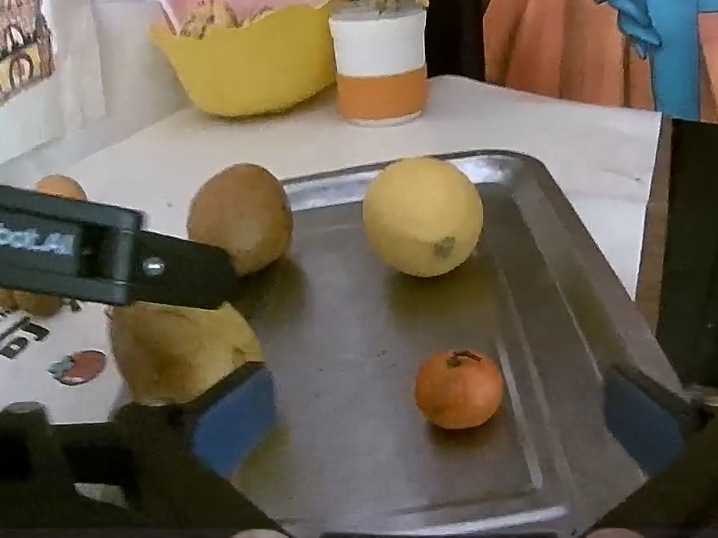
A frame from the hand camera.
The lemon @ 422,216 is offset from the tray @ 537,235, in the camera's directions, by 5.9 centimetres left, 0.9 centimetres up and 4.6 centimetres back.
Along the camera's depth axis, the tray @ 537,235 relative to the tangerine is farther.
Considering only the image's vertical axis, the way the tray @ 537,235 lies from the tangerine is up.
